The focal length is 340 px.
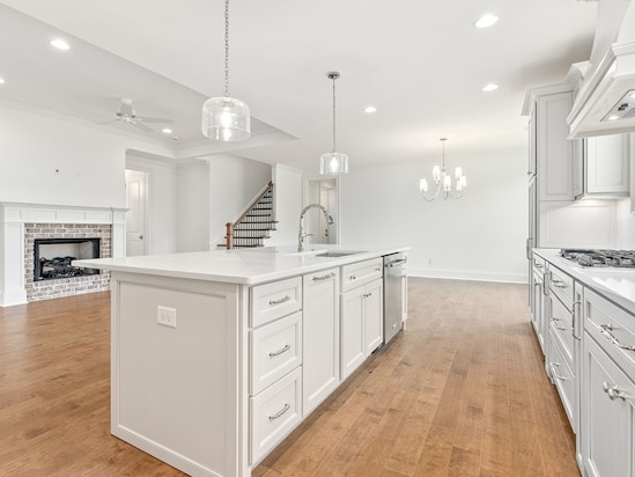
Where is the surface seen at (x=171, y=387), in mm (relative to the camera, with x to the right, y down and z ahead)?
(-664, 675, 1539)

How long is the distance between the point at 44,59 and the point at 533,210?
17.2ft

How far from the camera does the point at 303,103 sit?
4.17m

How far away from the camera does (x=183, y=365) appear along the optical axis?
59.1 inches

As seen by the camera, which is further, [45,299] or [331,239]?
[331,239]

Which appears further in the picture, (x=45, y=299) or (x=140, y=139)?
(x=140, y=139)

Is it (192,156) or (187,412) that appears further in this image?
(192,156)

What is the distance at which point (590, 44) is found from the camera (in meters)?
2.88

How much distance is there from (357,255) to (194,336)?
138 centimetres

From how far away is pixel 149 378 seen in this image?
161cm

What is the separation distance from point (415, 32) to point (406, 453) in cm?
286

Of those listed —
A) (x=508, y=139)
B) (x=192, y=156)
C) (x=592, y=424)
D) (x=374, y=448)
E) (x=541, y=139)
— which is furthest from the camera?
(x=192, y=156)

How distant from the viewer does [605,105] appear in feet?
5.47

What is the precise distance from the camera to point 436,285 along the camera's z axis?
6.55 metres

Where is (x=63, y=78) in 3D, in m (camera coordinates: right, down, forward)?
(-2.93, -1.84, 3.83)

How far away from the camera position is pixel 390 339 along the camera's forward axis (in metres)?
3.29

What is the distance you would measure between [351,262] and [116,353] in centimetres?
145

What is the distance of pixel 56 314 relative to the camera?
4.15 metres

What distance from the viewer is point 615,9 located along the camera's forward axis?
165 centimetres

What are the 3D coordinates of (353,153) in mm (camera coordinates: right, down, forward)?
(699, -1688, 6874)

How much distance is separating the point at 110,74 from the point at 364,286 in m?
3.66

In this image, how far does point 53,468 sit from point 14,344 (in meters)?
2.24

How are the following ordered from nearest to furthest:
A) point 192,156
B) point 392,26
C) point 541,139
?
point 392,26
point 541,139
point 192,156
